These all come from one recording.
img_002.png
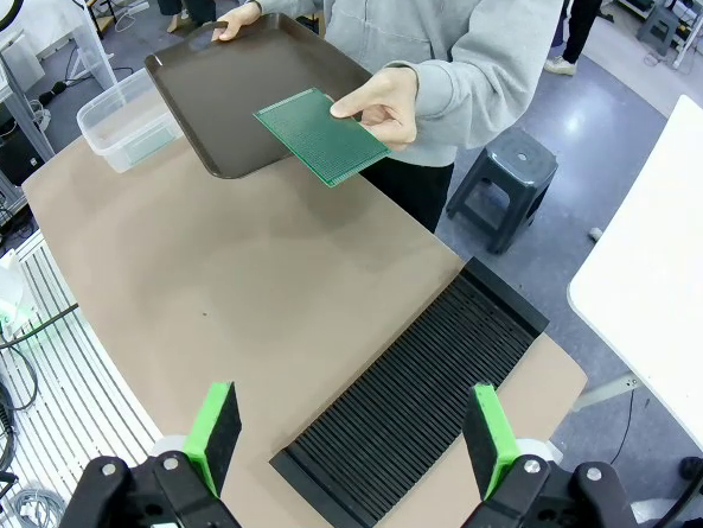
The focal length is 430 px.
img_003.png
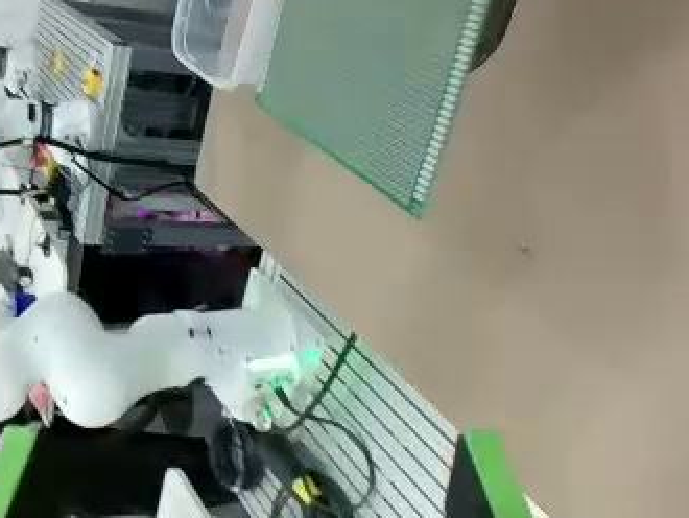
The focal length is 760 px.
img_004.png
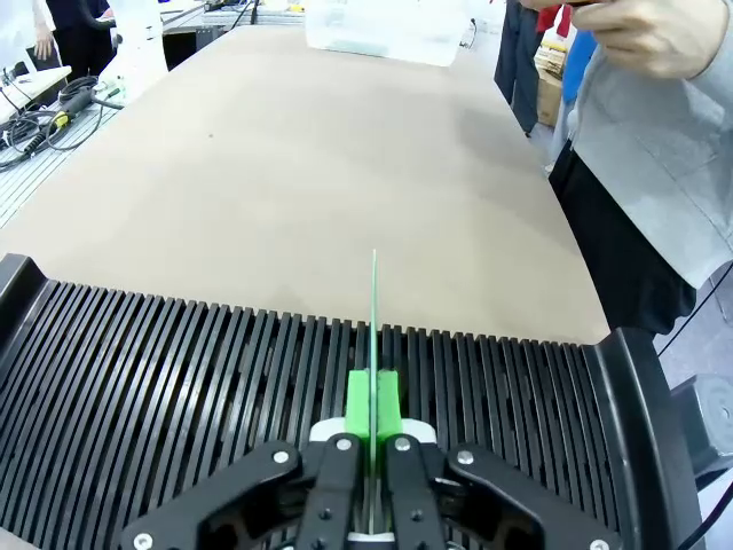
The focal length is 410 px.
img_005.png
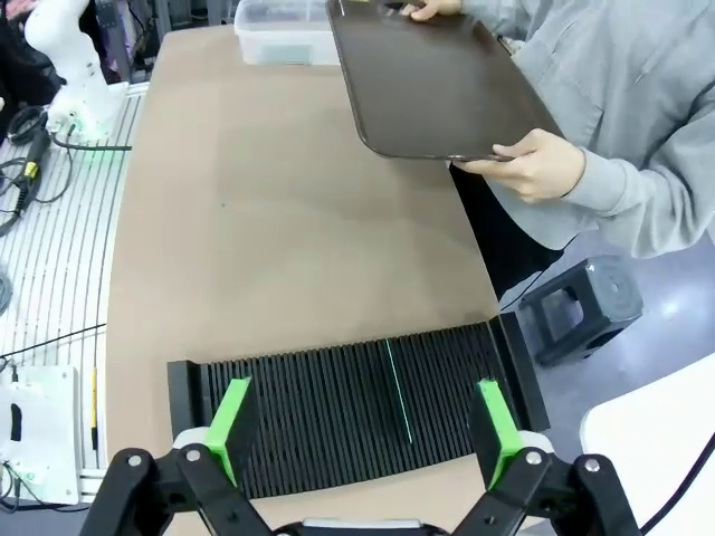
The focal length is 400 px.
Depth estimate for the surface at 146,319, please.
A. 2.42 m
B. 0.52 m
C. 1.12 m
B. 0.52 m
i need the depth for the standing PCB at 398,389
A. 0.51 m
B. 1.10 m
A. 0.51 m
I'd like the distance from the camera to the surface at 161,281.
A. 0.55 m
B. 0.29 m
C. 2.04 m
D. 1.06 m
A. 0.55 m
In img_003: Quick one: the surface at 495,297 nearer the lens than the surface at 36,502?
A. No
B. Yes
A. No
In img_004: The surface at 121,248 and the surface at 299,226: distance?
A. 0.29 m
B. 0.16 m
B. 0.16 m
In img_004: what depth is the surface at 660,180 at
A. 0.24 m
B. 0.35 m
B. 0.35 m
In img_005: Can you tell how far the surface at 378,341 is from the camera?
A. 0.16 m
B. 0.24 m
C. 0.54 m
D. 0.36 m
C. 0.54 m
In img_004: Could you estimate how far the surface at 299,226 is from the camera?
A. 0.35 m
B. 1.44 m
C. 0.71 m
A. 0.35 m
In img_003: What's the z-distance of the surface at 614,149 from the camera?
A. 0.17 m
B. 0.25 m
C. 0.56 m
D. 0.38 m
C. 0.56 m
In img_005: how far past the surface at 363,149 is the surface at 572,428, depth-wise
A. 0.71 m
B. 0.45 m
A. 0.71 m
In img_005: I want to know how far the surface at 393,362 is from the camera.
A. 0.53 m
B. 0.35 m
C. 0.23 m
A. 0.53 m
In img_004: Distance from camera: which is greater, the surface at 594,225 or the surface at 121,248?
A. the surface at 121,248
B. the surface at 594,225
B. the surface at 594,225
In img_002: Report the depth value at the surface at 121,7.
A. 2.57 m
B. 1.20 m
A. 2.57 m
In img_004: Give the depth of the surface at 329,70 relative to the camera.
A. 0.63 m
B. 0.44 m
A. 0.63 m
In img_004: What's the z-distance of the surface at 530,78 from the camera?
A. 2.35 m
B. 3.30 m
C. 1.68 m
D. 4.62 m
A. 2.35 m
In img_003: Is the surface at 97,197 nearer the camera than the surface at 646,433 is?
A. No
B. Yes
A. No
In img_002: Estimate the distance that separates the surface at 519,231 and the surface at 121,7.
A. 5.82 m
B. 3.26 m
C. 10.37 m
B. 3.26 m
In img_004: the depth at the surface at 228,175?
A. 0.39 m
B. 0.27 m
A. 0.39 m
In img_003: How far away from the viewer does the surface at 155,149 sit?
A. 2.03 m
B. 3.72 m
A. 2.03 m
